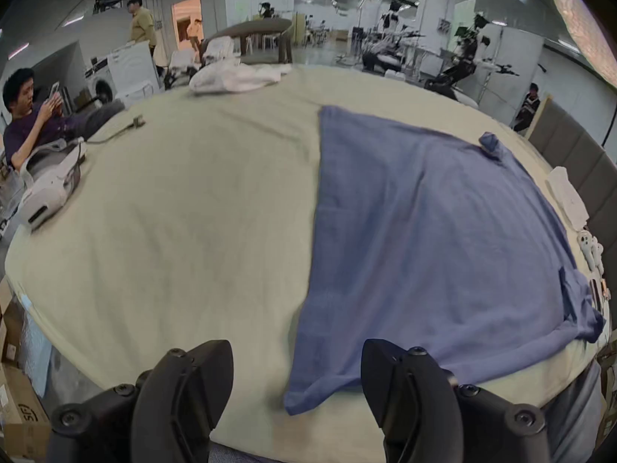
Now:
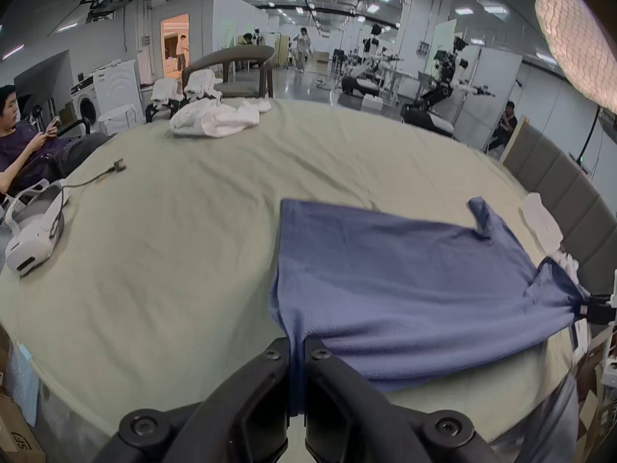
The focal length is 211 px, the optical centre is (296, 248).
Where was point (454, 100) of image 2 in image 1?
[477, 78]
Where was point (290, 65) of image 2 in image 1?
[309, 43]
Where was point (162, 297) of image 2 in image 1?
[177, 222]
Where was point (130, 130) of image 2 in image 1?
[148, 98]
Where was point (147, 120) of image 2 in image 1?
[166, 88]
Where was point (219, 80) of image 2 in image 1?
[237, 52]
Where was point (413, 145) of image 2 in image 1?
[438, 107]
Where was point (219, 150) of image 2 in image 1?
[241, 101]
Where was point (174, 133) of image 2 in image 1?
[195, 92]
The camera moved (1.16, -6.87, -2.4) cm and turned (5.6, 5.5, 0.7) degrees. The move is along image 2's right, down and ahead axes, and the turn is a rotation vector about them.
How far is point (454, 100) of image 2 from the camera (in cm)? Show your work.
Match in image 1: (477, 78)
Lens distortion: too large to triangulate
Depth by eye ~ 229.0 cm
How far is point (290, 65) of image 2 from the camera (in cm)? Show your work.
Match in image 1: (309, 43)
Lens distortion: too large to triangulate
Depth by eye ~ 510.8 cm
